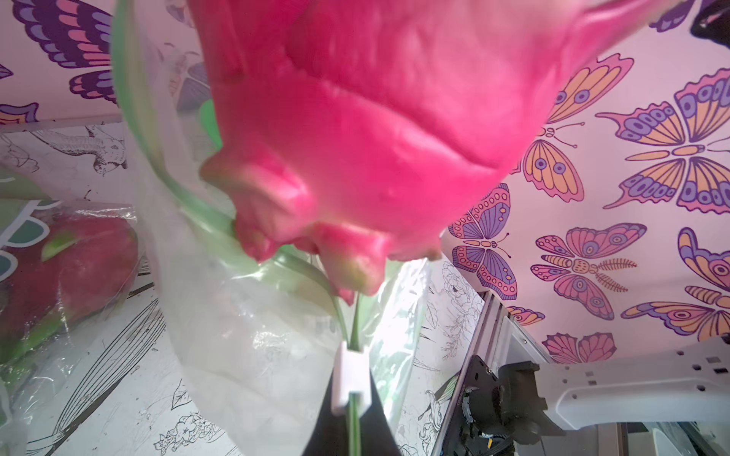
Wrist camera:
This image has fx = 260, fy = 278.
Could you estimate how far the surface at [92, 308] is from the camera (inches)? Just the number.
9.7

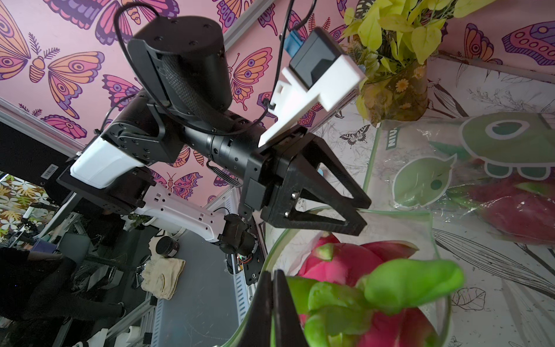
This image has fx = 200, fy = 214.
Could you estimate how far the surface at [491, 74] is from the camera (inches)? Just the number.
18.6

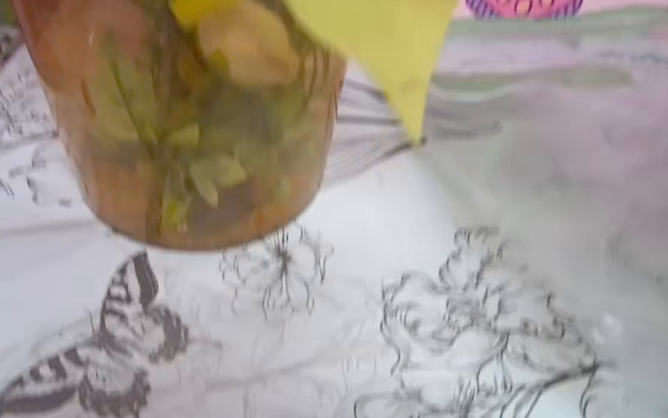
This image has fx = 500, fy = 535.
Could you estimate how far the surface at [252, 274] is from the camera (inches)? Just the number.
9.4

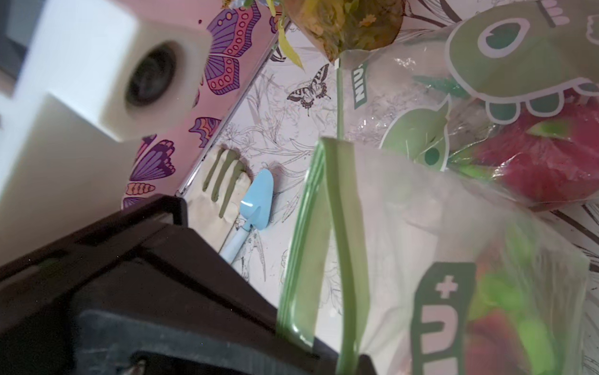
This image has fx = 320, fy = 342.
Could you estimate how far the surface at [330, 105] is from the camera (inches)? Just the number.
20.3

